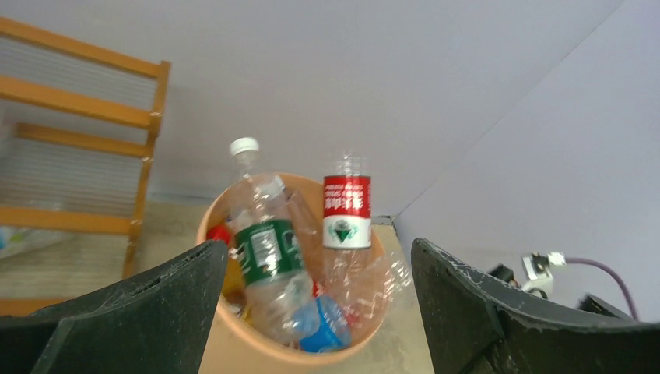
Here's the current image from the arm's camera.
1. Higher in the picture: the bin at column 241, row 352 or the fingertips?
In the picture, the fingertips appear higher than the bin at column 241, row 352.
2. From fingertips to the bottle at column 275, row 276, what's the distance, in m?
approx 0.189 meters
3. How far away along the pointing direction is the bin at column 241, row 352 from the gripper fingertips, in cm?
Something like 2.0 centimeters.
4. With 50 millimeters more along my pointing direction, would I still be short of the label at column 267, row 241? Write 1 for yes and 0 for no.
1
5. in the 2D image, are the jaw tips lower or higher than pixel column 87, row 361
The jaw tips are higher in the 2D image.
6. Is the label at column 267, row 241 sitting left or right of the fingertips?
Pretty sure it's left.
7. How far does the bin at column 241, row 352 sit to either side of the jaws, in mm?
85 millimeters to the left, roughly.
